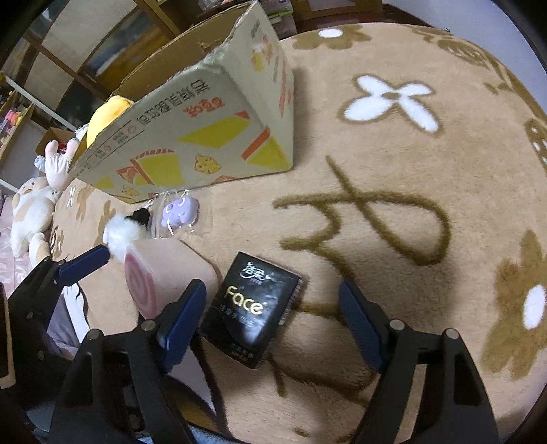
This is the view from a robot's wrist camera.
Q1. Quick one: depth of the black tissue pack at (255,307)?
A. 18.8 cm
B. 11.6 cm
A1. B. 11.6 cm

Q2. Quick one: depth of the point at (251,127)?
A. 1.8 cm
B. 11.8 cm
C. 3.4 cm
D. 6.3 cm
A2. B. 11.8 cm

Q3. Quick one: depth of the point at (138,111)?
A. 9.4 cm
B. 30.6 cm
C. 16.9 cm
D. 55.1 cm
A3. A. 9.4 cm

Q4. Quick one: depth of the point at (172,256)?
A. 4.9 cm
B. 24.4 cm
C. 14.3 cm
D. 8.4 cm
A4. C. 14.3 cm

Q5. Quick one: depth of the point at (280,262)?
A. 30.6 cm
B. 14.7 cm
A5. B. 14.7 cm

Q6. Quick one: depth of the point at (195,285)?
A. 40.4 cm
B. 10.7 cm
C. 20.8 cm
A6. B. 10.7 cm

